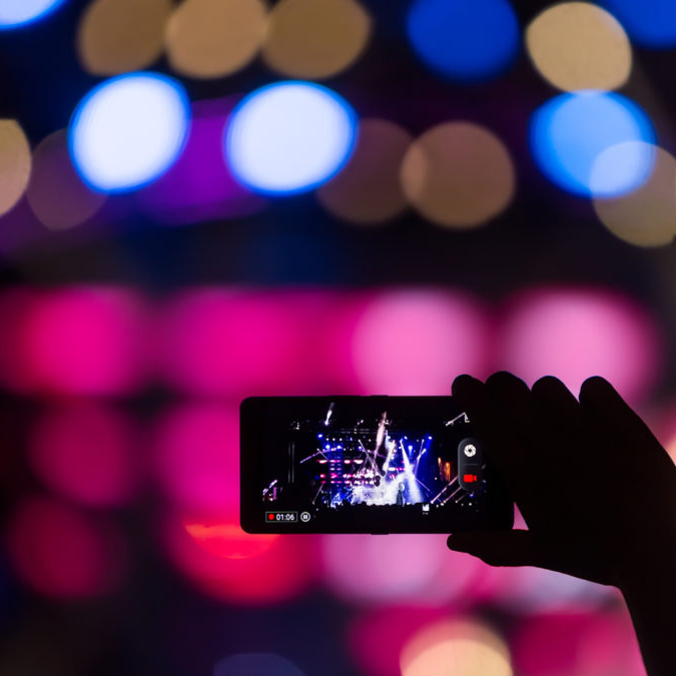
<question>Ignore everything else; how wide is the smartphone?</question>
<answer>72mm</answer>
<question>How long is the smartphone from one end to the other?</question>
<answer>140mm</answer>
